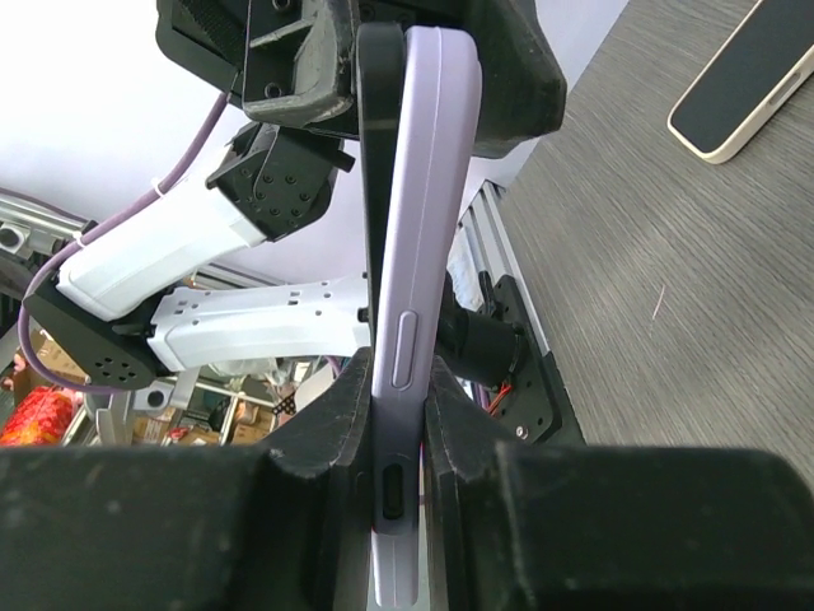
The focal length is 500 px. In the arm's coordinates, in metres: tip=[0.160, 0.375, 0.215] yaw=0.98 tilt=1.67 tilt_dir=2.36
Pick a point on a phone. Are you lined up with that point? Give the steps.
Phone: pixel (765, 60)
Going straight down, the gripper lands: right of the picture
Error right in the picture ≈ 0.136 m (as if seen from straight overhead; perspective puts the point's pixel left of the landing spot)
Error up in the picture ≈ 0.220 m
Picture right, in the arm's axes = (cos(yaw), sin(yaw)) = (cos(0.98), sin(0.98)) = (0.557, 0.830)
Picture up, in the arm's axes = (-sin(yaw), cos(yaw)) = (-0.830, 0.557)
Move = error right × picture right + error up × picture up = 0.136 × (0.557, 0.830) + 0.220 × (-0.830, 0.557) = (-0.107, 0.235) m
Target = tip + move = (0.160, 0.375) + (-0.107, 0.235) = (0.053, 0.610) m
Length of the move = √((-0.107)² + 0.235²) = 0.258 m
Lined up (within 0.02 m)? 0.258 ≥ 0.02, so no
